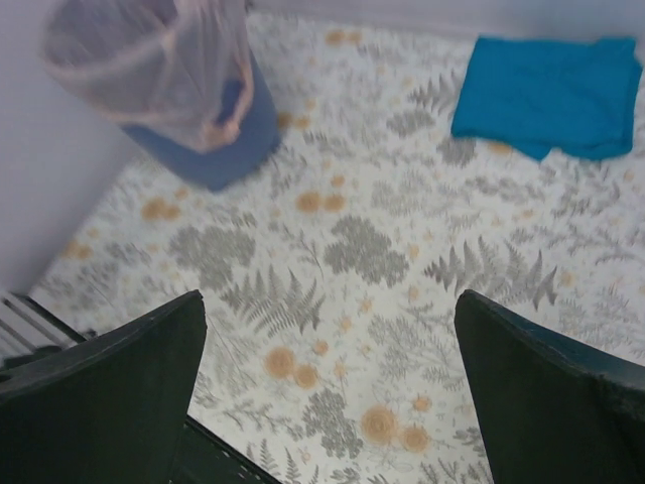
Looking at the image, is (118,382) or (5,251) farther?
(5,251)

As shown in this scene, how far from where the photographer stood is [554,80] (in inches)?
23.87

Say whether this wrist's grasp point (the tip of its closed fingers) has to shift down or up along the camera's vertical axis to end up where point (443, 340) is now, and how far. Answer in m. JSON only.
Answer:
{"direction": "down", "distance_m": 0.096}

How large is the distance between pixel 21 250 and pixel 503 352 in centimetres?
84.7

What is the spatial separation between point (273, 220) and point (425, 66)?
356mm

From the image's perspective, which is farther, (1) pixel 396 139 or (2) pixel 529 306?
(1) pixel 396 139

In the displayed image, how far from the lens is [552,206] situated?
0.544m

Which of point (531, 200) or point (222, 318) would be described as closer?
point (531, 200)

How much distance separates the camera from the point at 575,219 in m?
0.527

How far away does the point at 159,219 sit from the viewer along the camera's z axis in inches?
28.63

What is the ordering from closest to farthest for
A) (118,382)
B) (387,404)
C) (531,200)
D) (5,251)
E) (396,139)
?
(118,382) → (387,404) → (531,200) → (396,139) → (5,251)

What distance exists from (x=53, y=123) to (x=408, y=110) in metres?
0.576

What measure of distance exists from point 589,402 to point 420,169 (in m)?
0.578

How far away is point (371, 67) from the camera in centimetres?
74.6

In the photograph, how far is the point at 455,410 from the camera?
1.551ft

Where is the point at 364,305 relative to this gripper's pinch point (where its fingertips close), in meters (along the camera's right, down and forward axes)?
(0.052, 0.061, 0.409)

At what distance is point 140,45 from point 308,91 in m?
0.348

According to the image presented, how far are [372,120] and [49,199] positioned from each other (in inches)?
22.25

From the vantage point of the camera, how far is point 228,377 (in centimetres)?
56.7

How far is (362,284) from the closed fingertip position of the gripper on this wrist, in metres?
0.426

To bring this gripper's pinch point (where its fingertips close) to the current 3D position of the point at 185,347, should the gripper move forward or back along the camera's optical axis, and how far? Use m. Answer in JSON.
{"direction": "back", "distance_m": 0.019}

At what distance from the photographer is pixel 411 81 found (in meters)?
0.705

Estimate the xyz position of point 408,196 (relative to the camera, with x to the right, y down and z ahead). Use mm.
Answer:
(121, -64, 611)

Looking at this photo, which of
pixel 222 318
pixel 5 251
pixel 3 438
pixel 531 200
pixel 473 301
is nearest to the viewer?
pixel 3 438

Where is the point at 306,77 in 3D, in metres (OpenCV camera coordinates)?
(-0.027, -0.294, 0.780)

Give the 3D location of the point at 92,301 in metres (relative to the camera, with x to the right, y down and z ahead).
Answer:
(-0.363, 0.095, 0.691)

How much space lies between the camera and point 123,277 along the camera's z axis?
695mm
